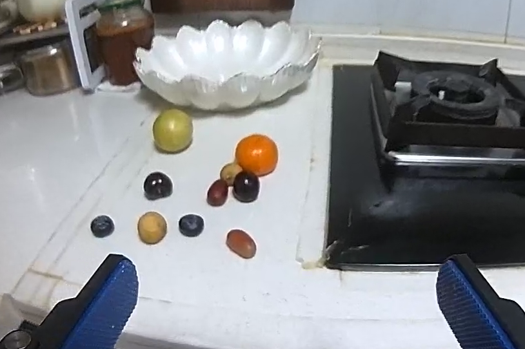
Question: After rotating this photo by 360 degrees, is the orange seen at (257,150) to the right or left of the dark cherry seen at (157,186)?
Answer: right

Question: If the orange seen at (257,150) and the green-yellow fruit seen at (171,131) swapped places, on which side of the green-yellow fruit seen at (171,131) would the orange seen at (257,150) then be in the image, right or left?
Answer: left

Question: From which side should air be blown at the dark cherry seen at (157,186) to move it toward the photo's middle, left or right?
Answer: left

